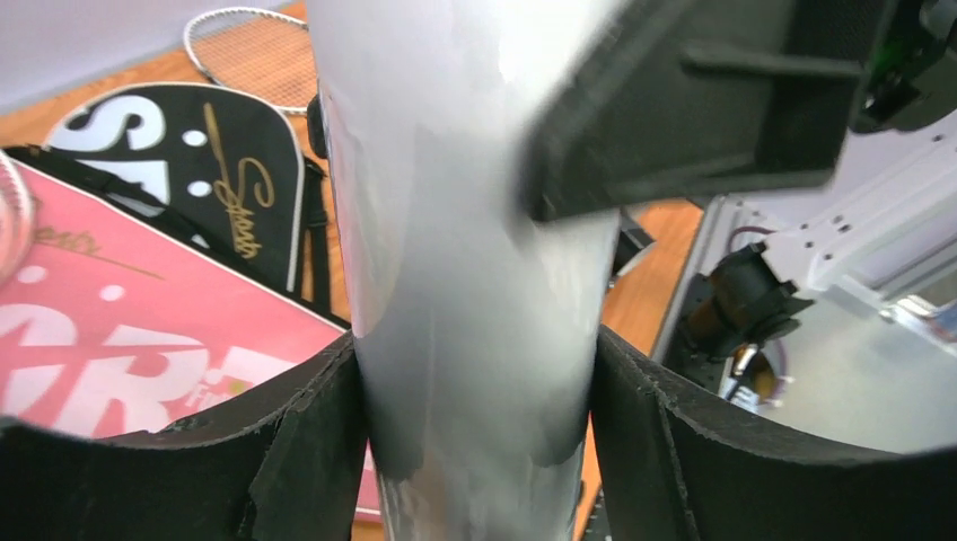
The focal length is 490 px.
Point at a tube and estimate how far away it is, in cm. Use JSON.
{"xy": [476, 284], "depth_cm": 8.7}
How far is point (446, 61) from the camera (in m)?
0.070
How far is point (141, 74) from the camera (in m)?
0.581
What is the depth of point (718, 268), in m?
0.508
